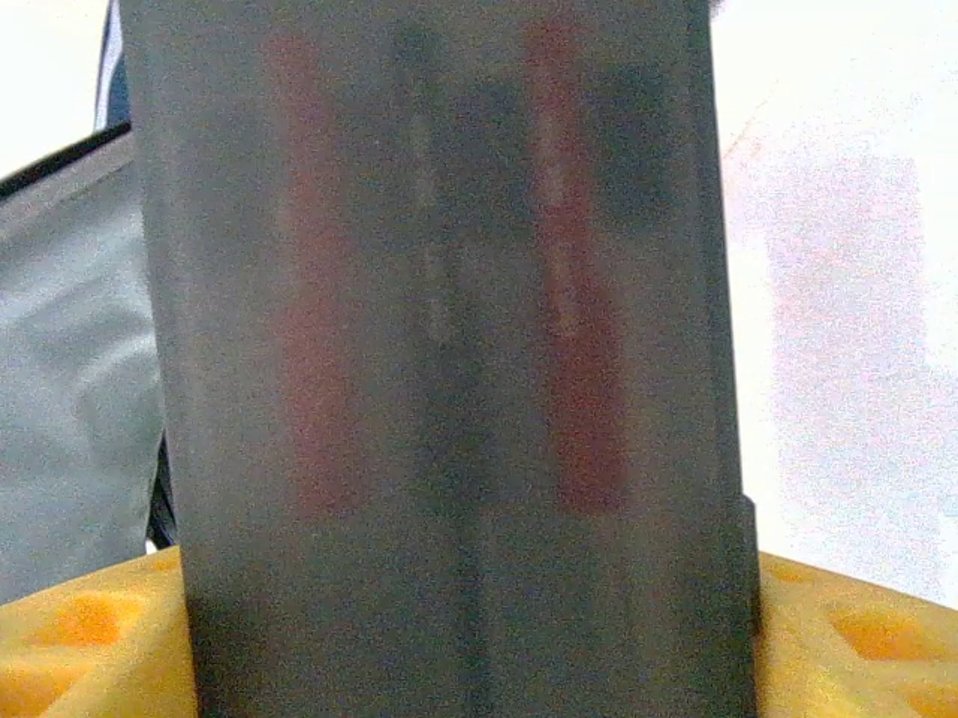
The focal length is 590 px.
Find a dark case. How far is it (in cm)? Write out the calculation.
Location: (434, 344)
Endpoints: (162, 383), (731, 333)
Size in pixels = √((731 - 162)² + (383 - 333)²) = 571 px
True size ≈ 7.1 cm
Depth = focal length · true size / size in pixels = 590 · 7.1 / 571 = 7.3 cm
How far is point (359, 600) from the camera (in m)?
0.070
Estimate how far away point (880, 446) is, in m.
0.156
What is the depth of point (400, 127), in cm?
6.7
